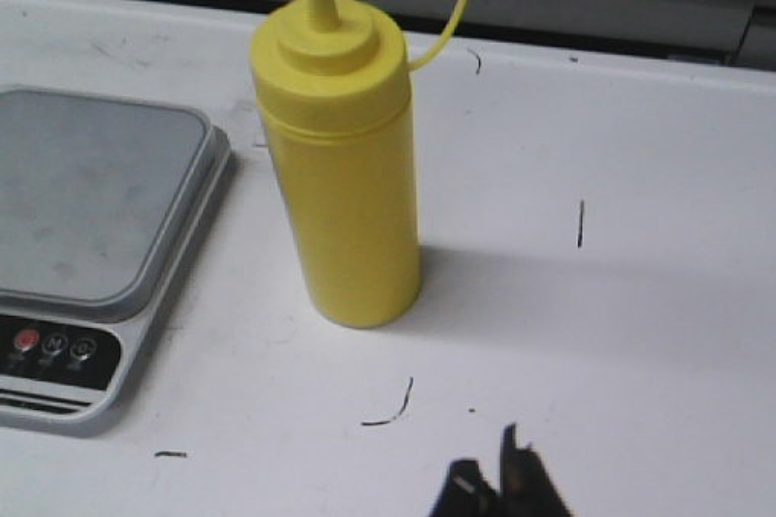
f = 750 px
Question: To get the yellow squeeze bottle over to the scale at pixel (110, 182), would it have to go right or left in the image?
Answer: left

Question: When the scale at pixel (110, 182) is the comparison point, does the yellow squeeze bottle sit farther from the camera or closer to it?
Answer: closer

Question: If the robot picked up the scale at pixel (110, 182), which way would it have to carry it in the image to reach the yellow squeeze bottle, down or up?
Answer: up

